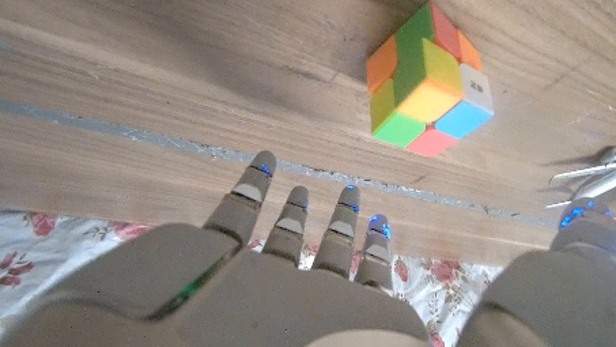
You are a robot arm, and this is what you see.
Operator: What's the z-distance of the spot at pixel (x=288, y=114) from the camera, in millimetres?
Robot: 246 millimetres
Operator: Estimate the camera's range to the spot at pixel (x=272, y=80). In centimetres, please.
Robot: 21.7 centimetres
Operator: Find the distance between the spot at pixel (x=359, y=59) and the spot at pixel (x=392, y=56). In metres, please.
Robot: 0.030 metres
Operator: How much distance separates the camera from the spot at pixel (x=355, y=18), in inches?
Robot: 6.7 inches
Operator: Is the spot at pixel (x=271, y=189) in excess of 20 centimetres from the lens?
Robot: yes
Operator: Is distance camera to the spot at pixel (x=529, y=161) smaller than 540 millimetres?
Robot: yes
